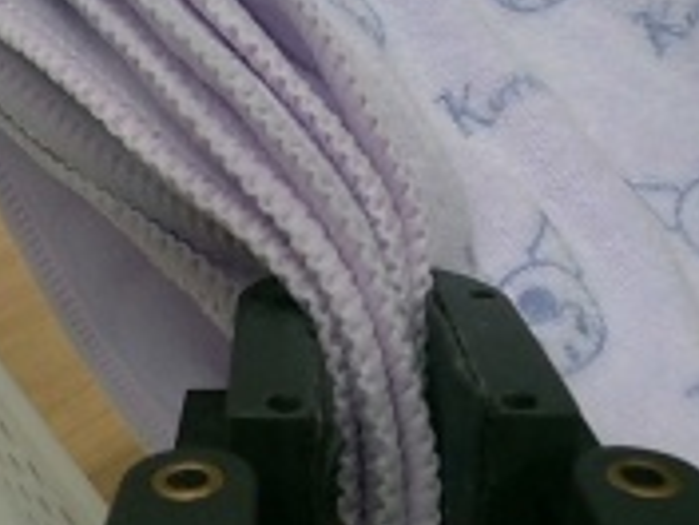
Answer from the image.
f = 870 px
Operator: Which is the closer of the two, the spot at pixel (470, 157) or the spot at pixel (113, 41)?
Robot: the spot at pixel (113, 41)
Operator: Find the depth of the spot at pixel (21, 487). Answer in cm. Round it.
Robot: approx. 23 cm
Operator: Give the depth of the spot at pixel (613, 33) relative to the camera. Answer in cm. Round it.
Robot: approx. 17 cm
Operator: If I drew a straight line from the spot at pixel (613, 33) to the spot at pixel (470, 157), how long would it be? Answer in cm. Round it.
Robot: approx. 6 cm
